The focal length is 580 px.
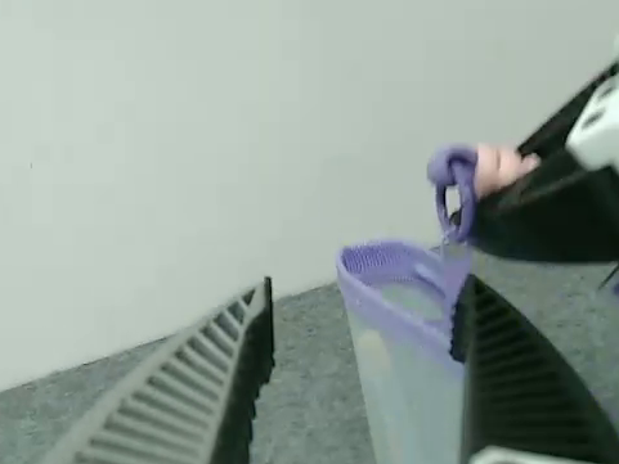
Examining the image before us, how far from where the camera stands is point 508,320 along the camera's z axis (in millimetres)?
113

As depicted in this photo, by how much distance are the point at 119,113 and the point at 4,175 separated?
92mm

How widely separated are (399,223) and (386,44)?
0.187 meters

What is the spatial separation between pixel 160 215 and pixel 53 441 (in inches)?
7.29

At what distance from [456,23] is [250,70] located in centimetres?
21.4

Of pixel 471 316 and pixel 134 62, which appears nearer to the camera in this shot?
pixel 471 316

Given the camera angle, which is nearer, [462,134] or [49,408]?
[49,408]

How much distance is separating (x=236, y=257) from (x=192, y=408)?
450 millimetres

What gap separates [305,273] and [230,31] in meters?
0.243

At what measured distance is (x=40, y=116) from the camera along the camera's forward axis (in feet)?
1.392

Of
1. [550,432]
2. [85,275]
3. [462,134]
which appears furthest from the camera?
[462,134]

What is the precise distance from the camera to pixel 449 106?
0.588 meters

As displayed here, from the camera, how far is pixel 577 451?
79 mm

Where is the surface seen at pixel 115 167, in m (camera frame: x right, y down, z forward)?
(-0.154, -0.051, 0.462)

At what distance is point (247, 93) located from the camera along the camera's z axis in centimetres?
48.7

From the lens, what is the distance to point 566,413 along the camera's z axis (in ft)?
0.287

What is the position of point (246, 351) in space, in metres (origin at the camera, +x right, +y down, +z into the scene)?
(-0.012, 0.022, 0.110)

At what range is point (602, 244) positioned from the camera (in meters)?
0.121

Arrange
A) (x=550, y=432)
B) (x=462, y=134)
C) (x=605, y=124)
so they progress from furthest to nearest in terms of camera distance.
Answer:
(x=462, y=134)
(x=605, y=124)
(x=550, y=432)

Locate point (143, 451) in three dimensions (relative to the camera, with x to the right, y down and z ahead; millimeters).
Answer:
(-23, 31, 85)

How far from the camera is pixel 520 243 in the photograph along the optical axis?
14.0 centimetres

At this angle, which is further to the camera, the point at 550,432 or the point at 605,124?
the point at 605,124

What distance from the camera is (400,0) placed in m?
0.514
